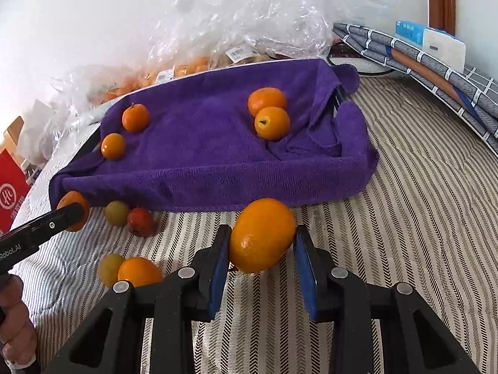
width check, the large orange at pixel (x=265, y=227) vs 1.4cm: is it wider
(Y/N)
Y.
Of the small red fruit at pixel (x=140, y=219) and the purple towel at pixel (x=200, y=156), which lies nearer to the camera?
The small red fruit.
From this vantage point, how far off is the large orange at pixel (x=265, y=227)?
10cm.
